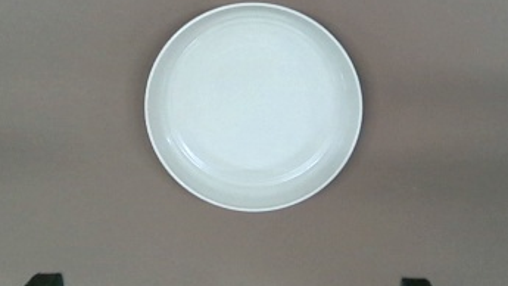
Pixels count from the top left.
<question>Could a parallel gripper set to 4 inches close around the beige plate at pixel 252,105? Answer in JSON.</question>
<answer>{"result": false}</answer>
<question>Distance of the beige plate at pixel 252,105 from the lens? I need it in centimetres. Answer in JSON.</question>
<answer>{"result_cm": 53.8}</answer>
